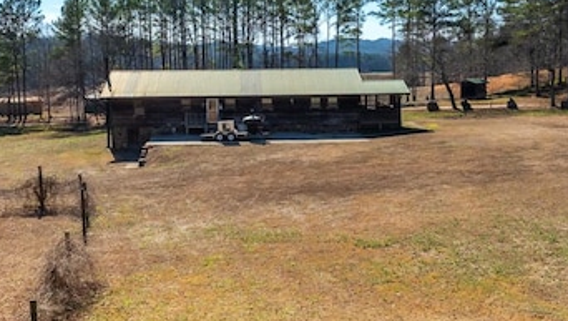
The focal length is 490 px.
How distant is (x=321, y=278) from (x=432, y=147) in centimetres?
1610

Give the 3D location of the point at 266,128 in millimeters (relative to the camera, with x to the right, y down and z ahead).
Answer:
(-1128, -2037, 30694)

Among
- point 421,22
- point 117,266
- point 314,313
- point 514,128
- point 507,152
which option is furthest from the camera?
point 421,22

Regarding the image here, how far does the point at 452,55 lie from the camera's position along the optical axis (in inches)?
2048

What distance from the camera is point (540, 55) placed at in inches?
1815

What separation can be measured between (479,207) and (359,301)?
6852 mm

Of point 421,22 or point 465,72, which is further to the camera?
point 465,72

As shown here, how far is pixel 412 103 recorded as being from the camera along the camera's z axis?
44.6 metres

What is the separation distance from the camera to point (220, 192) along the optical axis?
56.8 ft

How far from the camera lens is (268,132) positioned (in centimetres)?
3085

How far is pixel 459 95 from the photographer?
5125 cm

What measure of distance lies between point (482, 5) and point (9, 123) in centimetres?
4911

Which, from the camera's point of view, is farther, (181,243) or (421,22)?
(421,22)

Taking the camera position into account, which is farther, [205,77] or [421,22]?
[421,22]

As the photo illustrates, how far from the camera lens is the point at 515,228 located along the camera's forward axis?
12453mm

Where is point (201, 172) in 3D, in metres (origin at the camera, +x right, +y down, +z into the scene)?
(-3.50, 0.45, 20.75)

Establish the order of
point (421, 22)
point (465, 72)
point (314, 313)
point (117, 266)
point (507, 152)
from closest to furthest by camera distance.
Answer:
point (314, 313), point (117, 266), point (507, 152), point (421, 22), point (465, 72)

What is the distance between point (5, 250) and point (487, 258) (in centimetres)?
1114

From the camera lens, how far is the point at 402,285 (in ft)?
31.6

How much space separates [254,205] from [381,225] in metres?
4.24

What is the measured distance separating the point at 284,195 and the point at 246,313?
828 cm

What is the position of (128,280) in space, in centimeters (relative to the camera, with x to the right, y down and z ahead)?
(-317, 241, 1007)

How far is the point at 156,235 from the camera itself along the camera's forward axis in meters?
12.9
